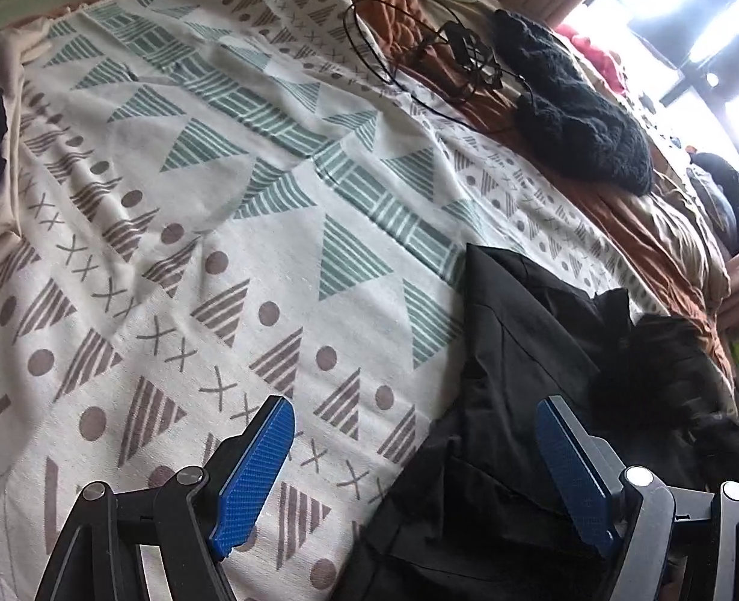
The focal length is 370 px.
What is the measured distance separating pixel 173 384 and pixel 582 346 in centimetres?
38.0

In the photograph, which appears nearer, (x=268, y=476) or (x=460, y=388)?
(x=268, y=476)

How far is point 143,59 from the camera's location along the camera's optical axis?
26.9 cm

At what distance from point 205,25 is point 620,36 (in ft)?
6.54

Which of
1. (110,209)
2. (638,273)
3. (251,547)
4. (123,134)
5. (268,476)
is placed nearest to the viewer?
(268,476)

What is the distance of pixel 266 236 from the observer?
0.788 ft

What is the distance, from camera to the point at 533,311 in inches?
12.62

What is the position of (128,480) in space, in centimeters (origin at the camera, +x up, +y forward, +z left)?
(-8.1, 12.8, 11.3)

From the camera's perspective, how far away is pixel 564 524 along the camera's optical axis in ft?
0.71

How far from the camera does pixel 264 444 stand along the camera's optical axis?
9.8 centimetres

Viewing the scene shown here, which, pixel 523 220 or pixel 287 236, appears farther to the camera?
pixel 523 220

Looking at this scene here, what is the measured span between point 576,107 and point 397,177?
547mm

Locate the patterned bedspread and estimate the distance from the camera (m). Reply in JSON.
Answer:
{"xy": [217, 219], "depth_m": 0.227}

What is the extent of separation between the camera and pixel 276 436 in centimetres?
10.8

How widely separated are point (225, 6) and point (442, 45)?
0.38 m

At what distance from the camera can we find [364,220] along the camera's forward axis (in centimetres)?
30.2

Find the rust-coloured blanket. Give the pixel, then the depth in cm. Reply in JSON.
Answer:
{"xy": [622, 219], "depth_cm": 59.8}

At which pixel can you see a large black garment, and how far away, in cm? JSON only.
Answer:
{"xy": [505, 423], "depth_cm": 23.5}

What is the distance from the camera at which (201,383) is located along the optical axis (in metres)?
0.17

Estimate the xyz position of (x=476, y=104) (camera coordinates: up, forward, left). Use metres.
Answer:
(0.328, 0.537, -0.171)
